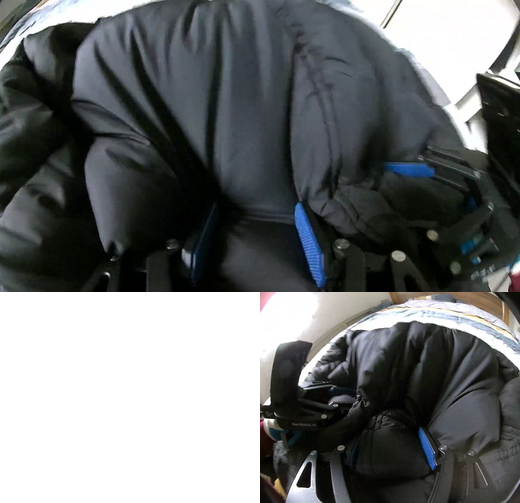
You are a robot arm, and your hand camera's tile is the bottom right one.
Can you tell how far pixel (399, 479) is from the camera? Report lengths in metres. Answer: Somewhere near 0.066 m.
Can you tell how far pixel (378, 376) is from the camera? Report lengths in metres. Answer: Somewhere near 0.114 m.
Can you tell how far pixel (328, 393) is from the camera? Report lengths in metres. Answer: Somewhere near 0.116 m.
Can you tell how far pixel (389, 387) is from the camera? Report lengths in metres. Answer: Somewhere near 0.118 m.
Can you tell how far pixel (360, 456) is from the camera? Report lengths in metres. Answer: Somewhere near 0.077 m.
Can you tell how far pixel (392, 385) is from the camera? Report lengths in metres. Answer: Somewhere near 0.117 m.
